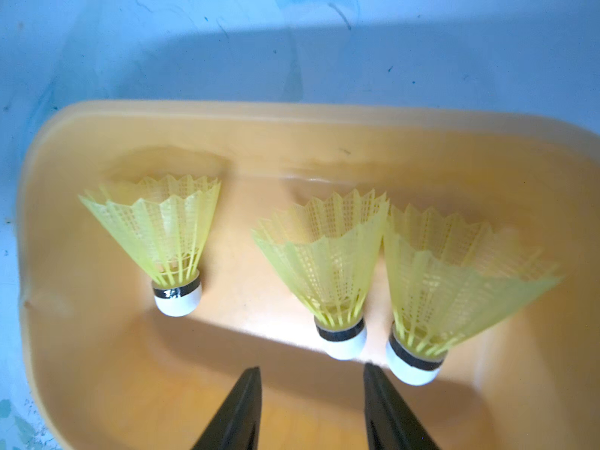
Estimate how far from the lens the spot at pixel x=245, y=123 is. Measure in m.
0.094
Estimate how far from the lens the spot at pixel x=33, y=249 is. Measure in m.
0.124
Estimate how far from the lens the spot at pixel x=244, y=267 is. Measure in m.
0.163
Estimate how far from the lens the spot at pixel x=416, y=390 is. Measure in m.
0.141
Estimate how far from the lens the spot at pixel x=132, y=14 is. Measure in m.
0.176
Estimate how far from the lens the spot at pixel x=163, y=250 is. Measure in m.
0.134
